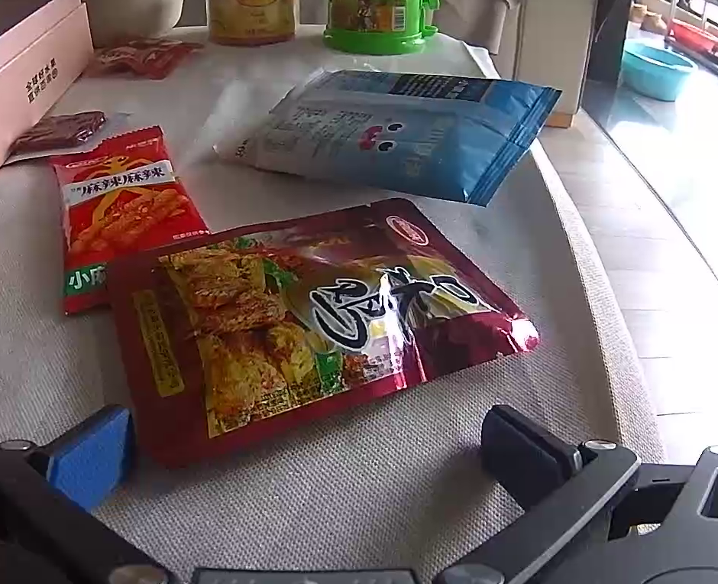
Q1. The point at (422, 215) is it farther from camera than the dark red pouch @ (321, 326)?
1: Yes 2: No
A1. 1

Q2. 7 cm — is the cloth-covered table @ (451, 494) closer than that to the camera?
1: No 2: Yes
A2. 1

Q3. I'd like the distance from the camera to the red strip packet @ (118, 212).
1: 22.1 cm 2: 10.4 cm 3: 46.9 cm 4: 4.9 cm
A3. 1

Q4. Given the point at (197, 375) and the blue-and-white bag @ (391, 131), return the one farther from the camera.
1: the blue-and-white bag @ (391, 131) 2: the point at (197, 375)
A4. 1

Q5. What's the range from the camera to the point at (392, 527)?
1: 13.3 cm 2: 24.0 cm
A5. 1

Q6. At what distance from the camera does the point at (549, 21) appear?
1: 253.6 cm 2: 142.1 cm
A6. 2

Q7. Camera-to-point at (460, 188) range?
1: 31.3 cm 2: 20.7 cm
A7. 2

